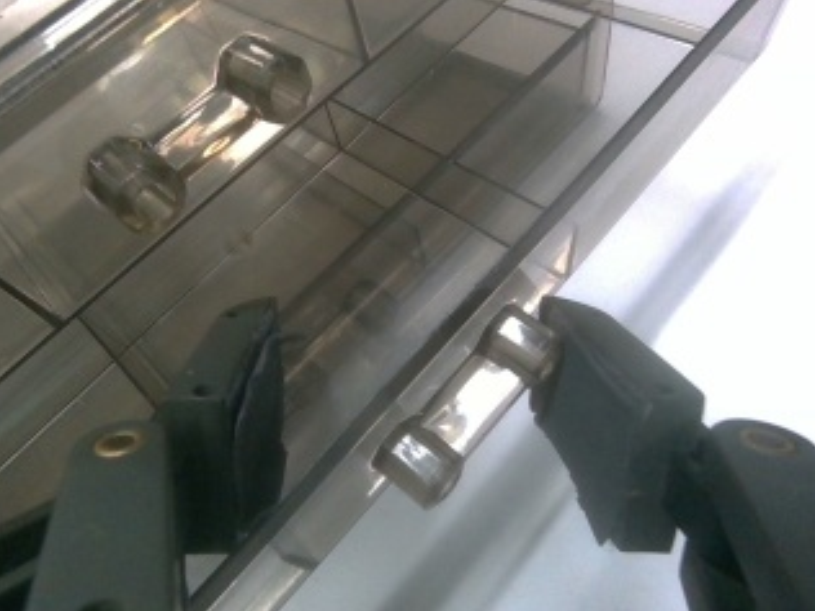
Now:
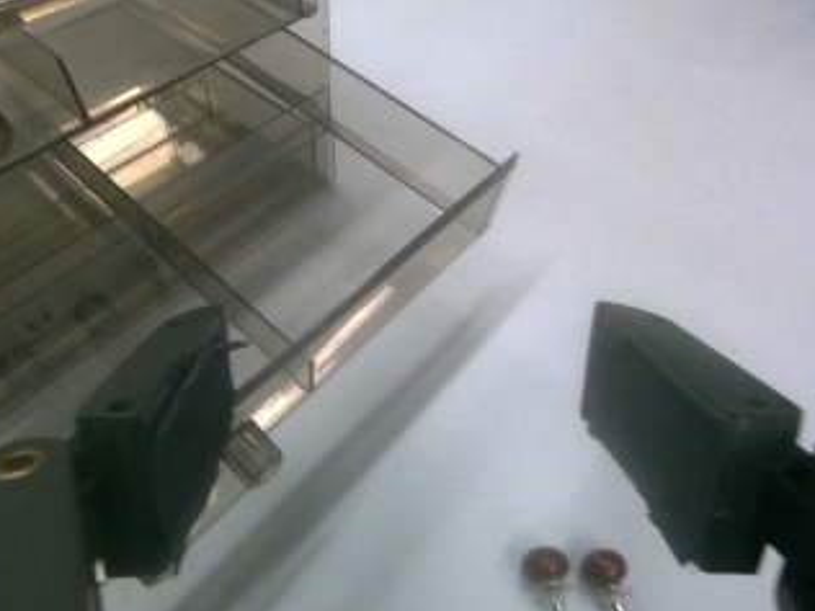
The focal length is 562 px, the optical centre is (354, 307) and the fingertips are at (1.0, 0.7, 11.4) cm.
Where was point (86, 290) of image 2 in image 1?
[351, 279]
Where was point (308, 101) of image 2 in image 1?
[594, 1]
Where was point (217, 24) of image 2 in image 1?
out of view
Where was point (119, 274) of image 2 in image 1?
[385, 252]
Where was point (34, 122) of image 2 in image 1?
[326, 65]
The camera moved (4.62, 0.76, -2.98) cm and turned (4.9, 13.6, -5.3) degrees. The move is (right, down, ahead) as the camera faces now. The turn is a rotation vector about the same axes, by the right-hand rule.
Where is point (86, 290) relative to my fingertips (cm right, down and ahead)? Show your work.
Match in image 1: (351, 279)
Lens distortion: small
With the camera's turn undone = (351, 279) rotated by (-4.9, -13.6, 5.3) degrees = (215, 321)
Parallax in x = 215 - 86 = 129 px
Pixels from centre = 215 - 354 = -139 px
Depth = (focal length * move right - pixels from centre * move ahead) / parallax = (562 * 4.62 - (-139) * (-2.98)) / 129 = (2596.44 - 414.22) / 129 = 2182.22 / 129 = 16.9 cm
Right of the camera = (x - centre x) * depth / focal length = (86 - 354) * 16.9 / 562 = -8.1 cm
Down from the camera = (y - centre y) * depth / focal length = (290 - 307) * 16.9 / 562 = -0.5 cm
From the fingertips = (right, down, depth) - fingertips = (-8.1, -0.5, 16.9) - (1.0, 0.7, 11.4) = (-9.1, -1.2, 5.5) cm
If I closed now, would that point be between the fingertips? no
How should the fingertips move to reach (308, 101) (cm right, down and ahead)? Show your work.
Match in image 1: (594, 1)
Lens distortion: small
With the camera's turn undone = (594, 1) rotated by (-4.9, -13.6, 5.3) degrees = (464, 94)
Parallax in x = 464 - 308 = 156 px
Pixels from centre = 464 - 354 = 110 px
Depth = (focal length * move right - pixels from centre * move ahead) / parallax = (562 * 4.62 - 110 * (-2.98)) / 156 = (2596.44 - (-327.8)) / 156 = 2924.24 / 156 = 18.7 cm
Right of the camera = (x - centre x) * depth / focal length = (308 - 354) * 18.7 / 562 = -1.5 cm
Down from the camera = (y - centre y) * depth / focal length = (101 - 307) * 18.7 / 562 = -6.9 cm
From the fingertips = (right, down, depth) - fingertips = (-1.5, -6.9, 18.7) - (1.0, 0.7, 11.4) = (-2.5, -7.6, 7.3) cm
If I closed now, would that point be between the fingertips? no
